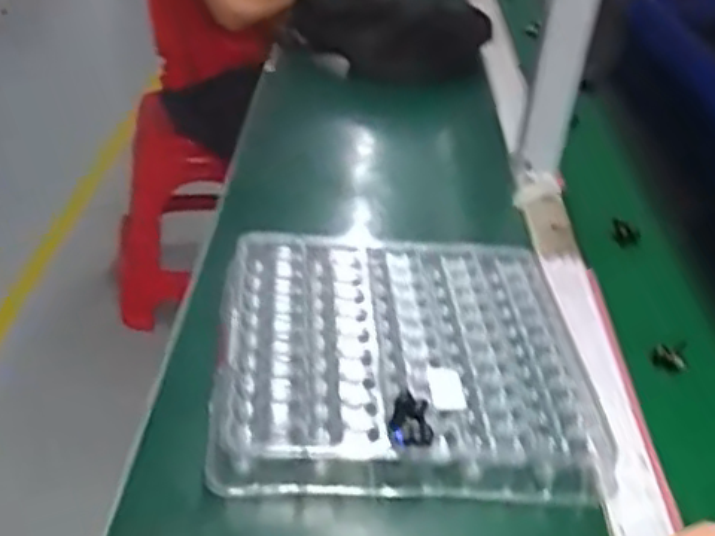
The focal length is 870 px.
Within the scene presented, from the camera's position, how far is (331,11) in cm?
114.2

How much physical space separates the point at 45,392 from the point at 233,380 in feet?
4.893

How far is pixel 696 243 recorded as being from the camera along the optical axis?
35.92 inches

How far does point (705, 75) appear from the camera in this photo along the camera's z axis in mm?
1006

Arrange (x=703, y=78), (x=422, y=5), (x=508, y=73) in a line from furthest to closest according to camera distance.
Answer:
(x=508, y=73) > (x=422, y=5) > (x=703, y=78)

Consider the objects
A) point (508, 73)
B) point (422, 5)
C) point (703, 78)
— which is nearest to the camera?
point (703, 78)

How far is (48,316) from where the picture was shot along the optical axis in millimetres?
1956

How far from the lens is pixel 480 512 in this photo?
55.2 cm

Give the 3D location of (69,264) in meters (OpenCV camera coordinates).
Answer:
(-0.648, -0.008, 1.967)

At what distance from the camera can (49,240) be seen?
79.37 inches

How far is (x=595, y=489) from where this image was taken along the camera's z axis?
1.799 feet

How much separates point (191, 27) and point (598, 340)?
3.115ft

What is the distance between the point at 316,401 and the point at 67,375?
148.8 centimetres

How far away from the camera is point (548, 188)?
89.7 centimetres

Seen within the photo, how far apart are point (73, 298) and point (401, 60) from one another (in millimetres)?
1117

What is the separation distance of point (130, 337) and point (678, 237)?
129.5 cm

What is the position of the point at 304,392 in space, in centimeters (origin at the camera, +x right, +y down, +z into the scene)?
(-3.5, 8.2, 57.3)

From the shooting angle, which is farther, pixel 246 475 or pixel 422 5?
pixel 422 5

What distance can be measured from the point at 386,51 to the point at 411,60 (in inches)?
1.37

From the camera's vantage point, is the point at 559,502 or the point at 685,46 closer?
the point at 559,502

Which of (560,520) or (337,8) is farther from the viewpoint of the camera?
(337,8)

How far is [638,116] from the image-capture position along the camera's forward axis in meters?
1.132

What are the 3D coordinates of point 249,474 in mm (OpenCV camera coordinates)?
(-66, 126, 535)
